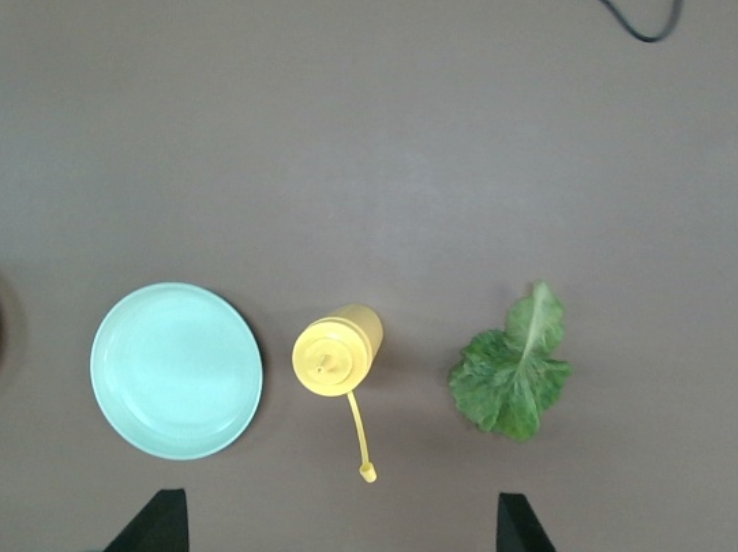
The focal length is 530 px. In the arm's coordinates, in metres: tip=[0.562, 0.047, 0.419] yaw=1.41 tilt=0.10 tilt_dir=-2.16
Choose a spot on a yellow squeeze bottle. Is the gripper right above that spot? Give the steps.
Yellow squeeze bottle: at (334, 352)
Where the gripper would land: (404, 340)
Offset right in the image ≈ -0.047 m
Offset up in the image ≈ 0.011 m, after correcting for the viewing angle (in raw pixels, the point is below the landing spot)
Image right, in the arm's axes = (cos(yaw), sin(yaw)) = (cos(1.41), sin(1.41)) = (0.160, 0.987)
Image up, in the arm's axes = (-sin(yaw), cos(yaw)) = (-0.987, 0.160)
Move = offset right × image right + offset up × image up = -0.047 × (0.160, 0.987) + 0.011 × (-0.987, 0.160) = (-0.018, -0.045) m
New position = tip + move = (0.562, 0.047) + (-0.018, -0.045) = (0.544, 0.002) m
Distance to move = √((-0.018)² + (-0.045)²) = 0.048 m
Lined up (within 0.02 m)? 0.048 ≥ 0.02, so no
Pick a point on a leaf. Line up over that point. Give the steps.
Leaf: at (505, 380)
Where the gripper would land: (404, 340)
Offset right in the image ≈ 0.108 m
Offset up in the image ≈ -0.042 m
Image right, in the arm's axes = (cos(yaw), sin(yaw)) = (cos(1.41), sin(1.41)) = (0.160, 0.987)
Image up, in the arm's axes = (-sin(yaw), cos(yaw)) = (-0.987, 0.160)
Move = offset right × image right + offset up × image up = 0.108 × (0.160, 0.987) + (-0.042) × (-0.987, 0.160) = (0.059, 0.100) m
New position = tip + move = (0.562, 0.047) + (0.059, 0.100) = (0.621, 0.147) m
Distance to move = √(0.059² + 0.100²) = 0.116 m
Lined up before moving (within 0.02 m)? 0.116 ≥ 0.02, so no
